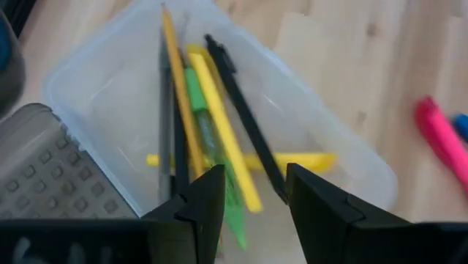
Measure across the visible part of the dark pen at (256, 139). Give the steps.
True size ~ 14.5 cm
Opposite edges: (210, 35), (285, 203)
Size in the image = sqrt((285 - 210)**2 + (203 - 35)**2) = 184 px
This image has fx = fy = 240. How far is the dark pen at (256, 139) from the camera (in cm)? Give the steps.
Distance from the camera = focal length * true size / size in the image = 240 * 14.5 / 184 = 18.9 cm
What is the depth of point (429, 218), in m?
0.17
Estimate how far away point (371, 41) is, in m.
0.19
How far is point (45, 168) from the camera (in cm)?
19.0
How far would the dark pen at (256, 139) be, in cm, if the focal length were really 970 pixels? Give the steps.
Distance from the camera = focal length * true size / size in the image = 970 * 14.5 / 184 = 76.4 cm
